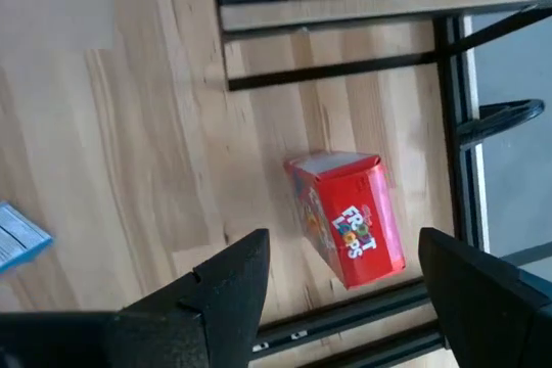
The red box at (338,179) within 20cm of the fingers' ends?
Answer:
Yes.
